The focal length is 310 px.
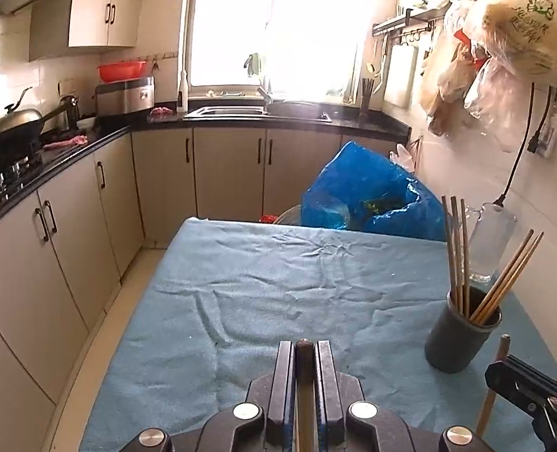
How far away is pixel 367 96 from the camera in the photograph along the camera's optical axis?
1.783 metres

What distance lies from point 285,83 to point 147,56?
3.216ft

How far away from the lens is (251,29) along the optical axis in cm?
178.1

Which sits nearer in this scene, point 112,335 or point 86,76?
point 112,335

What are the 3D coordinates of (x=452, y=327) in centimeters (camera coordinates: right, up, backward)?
(21.6, -12.1, -32.1)

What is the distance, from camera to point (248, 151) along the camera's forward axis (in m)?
1.531

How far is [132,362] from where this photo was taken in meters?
0.333

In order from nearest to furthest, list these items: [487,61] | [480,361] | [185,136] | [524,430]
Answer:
1. [524,430]
2. [480,361]
3. [487,61]
4. [185,136]

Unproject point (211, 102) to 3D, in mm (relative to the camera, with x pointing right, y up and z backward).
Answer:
(-446, 827, -1892)

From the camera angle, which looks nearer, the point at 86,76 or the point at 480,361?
the point at 480,361

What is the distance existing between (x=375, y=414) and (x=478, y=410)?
1.202ft

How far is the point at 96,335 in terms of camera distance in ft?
3.932

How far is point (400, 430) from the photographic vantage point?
0.200ft

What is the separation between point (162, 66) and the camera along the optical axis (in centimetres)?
178.9

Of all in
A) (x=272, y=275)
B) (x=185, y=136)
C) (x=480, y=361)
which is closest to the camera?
(x=480, y=361)

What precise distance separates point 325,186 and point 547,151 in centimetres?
61.2

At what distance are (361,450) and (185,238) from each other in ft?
1.897

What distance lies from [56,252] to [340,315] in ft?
3.469

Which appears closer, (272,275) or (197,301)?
(197,301)

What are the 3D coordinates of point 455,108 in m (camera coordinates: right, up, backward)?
(0.626, 0.455, -0.932)

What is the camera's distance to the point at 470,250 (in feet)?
1.789

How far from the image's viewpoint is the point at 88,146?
3.611 feet

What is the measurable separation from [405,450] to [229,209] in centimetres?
167.7
